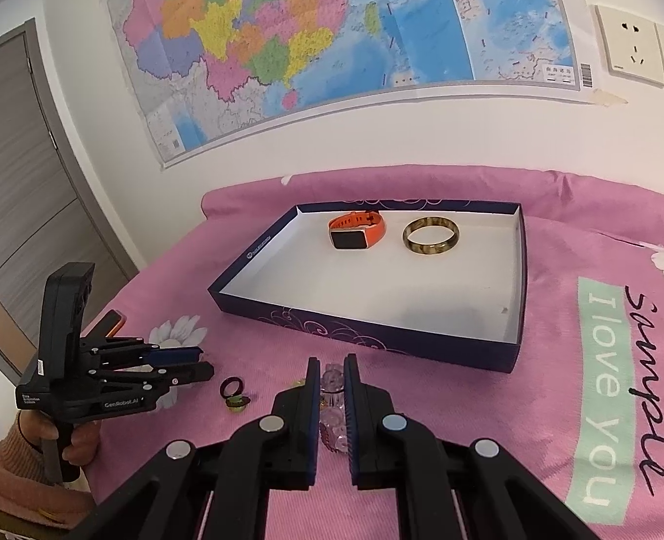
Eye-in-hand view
What's the distance to pixel (171, 108) from the camera position (cm)?
Answer: 56.4 centimeters
What is the distance between the pink flowered cloth at (573, 394) and the map at (328, 36), measured point to point (cm)?
Answer: 47.4 centimeters
Which of the two, the orange smartwatch at (357, 233) or the pink flowered cloth at (573, 394), is further from the camera?
Answer: the orange smartwatch
How far away does the orange-edged phone at (110, 323) sit from the point where this was shot (cm)?
Answer: 37.7 centimeters
Estimate, in the real 3D scene, the distance from the green charm at (238, 402) to the orange smartwatch at (357, 233). Report lengths in cm.
Answer: 20.9 centimeters
nearer the camera? pixel (240, 50) or the dark blue box at (367, 340)
Answer: the dark blue box at (367, 340)
The map at (328, 36) closer than the green charm at (238, 402)? (Y/N)
Answer: N
